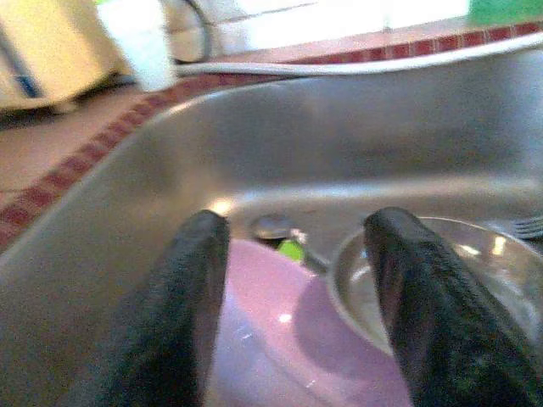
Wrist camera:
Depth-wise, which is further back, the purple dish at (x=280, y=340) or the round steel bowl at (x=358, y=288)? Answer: The more distant is the round steel bowl.
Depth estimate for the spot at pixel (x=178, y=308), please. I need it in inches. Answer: Maybe 2.4 inches.
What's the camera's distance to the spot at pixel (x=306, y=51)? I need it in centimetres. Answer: Around 34.7 centimetres.
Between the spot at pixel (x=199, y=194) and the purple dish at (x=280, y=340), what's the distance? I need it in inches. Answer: I get 7.6 inches.
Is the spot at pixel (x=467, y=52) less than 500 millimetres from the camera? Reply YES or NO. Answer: YES
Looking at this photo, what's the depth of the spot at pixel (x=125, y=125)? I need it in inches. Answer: 11.8 inches.
